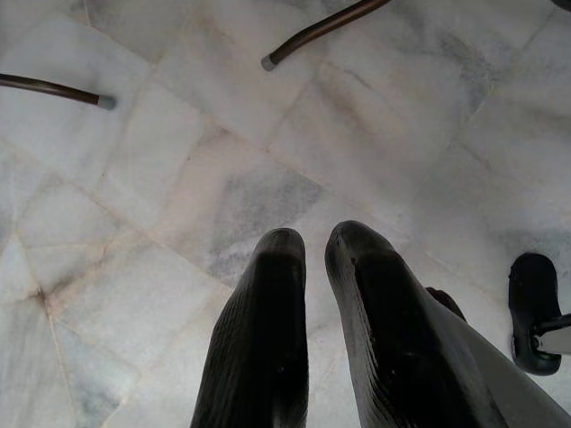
distance the surface at column 23, row 304 and the tiled floor at column 178, row 178
(Unit: meters) Leave out the unit. 0.413
distance the surface at column 175, row 227 and the surface at column 215, row 189
(Unit: meters) Leave out the unit. 0.108
distance the surface at column 210, row 351 and the surface at column 542, row 54
(Unit: meters) Leave out the unit. 0.805
distance the surface at column 83, row 47 and the surface at column 210, row 175
(Unit: meters) Leave out the unit. 0.415
From the viewpoint of this shot, is the tiled floor at column 178, row 178 under 1.8 meters away? Yes or no? yes
what is distance of the surface at column 215, row 189 to the camera
(Unit: meters) Leave out the unit. 0.705
Given 2 meters, is the surface at column 175, row 227 nearer the camera than that? Yes or no? yes
For this image, is the camera closer to the surface at column 542, row 54 or not, when compared with the surface at column 210, row 351? Yes or no? no
